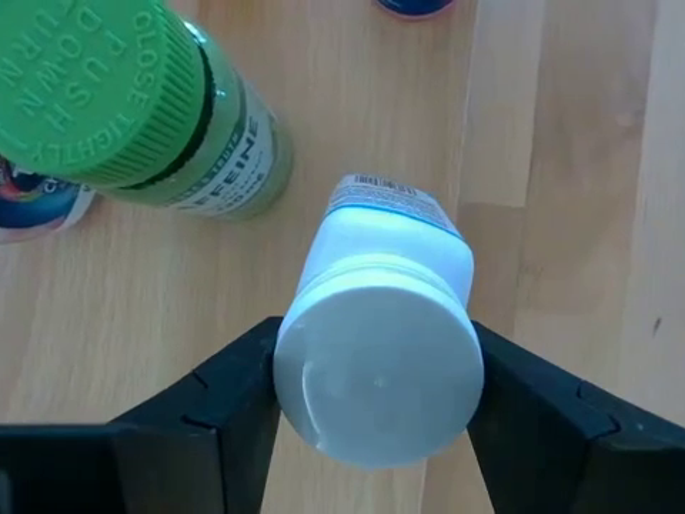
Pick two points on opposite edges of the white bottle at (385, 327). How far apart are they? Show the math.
Real size ≈ 3.8 cm
Edges: (296, 293), (483, 365)
Size in the image = √((483 - 296)² + (365 - 293)²) = 200 px
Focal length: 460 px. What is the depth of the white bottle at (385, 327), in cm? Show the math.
Distance from the camera = focal length × real size / size in the image = 460 × 3.8 / 200 = 8.7 cm
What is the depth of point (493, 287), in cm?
21.9
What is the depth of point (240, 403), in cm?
6.5
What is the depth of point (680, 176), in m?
0.21
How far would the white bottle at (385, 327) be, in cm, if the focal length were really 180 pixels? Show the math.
Distance from the camera = focal length × real size / size in the image = 180 × 3.8 / 200 = 3.4 cm
